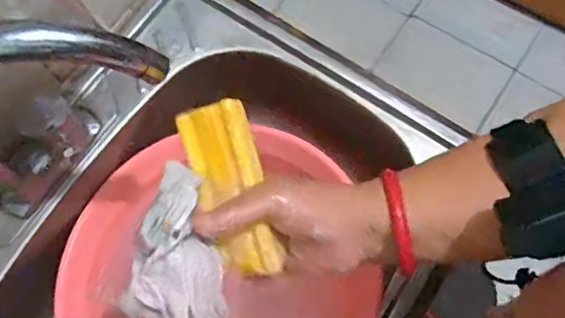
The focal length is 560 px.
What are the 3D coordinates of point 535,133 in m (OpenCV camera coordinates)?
(0.153, -0.016, 0.338)

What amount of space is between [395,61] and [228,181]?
1.20m

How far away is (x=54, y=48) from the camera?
327 millimetres

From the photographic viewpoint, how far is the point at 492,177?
13.33 inches

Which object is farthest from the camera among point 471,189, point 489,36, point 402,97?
point 489,36

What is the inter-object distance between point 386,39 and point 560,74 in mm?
429

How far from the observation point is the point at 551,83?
1.34 meters

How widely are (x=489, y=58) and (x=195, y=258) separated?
121.0 cm

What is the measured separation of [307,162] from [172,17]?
0.22 metres

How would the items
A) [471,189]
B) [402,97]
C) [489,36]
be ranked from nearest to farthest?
1. [471,189]
2. [402,97]
3. [489,36]

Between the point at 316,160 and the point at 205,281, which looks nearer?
the point at 205,281

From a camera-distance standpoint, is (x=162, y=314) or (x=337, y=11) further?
(x=337, y=11)

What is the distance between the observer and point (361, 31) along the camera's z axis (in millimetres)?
1475

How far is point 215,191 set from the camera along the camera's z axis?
0.38 m

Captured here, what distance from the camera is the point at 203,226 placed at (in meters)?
0.36

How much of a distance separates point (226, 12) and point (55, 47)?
1.027ft

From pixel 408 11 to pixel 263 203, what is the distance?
1177mm

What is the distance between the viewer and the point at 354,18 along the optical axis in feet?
4.78

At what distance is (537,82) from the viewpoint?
1.35m

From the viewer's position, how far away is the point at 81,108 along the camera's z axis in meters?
0.57

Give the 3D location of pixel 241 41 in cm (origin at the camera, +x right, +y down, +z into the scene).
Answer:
(-4.4, -12.7, 60.4)

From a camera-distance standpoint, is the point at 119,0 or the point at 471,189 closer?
the point at 471,189

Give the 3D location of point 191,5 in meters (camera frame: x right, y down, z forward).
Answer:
(-0.101, -0.170, 0.618)
